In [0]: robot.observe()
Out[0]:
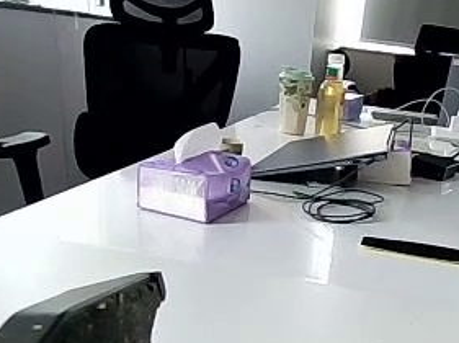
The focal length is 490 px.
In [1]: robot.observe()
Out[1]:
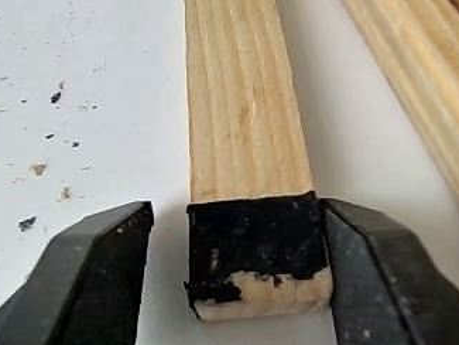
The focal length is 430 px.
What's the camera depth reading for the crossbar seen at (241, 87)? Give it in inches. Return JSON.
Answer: {"estimate_in": 4.4}
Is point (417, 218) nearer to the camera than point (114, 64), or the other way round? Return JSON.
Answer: {"estimate": "point (417, 218)"}
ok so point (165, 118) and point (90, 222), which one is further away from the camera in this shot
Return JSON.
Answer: {"estimate": "point (165, 118)"}
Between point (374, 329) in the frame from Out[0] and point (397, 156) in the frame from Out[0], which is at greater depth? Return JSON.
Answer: {"estimate": "point (397, 156) in the frame from Out[0]"}
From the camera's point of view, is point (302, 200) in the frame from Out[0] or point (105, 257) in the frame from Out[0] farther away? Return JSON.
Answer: {"estimate": "point (302, 200) in the frame from Out[0]"}
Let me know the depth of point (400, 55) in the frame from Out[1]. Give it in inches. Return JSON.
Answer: {"estimate_in": 4.5}
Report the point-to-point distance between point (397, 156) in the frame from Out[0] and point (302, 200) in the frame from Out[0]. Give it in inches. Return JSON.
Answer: {"estimate_in": 8.5}
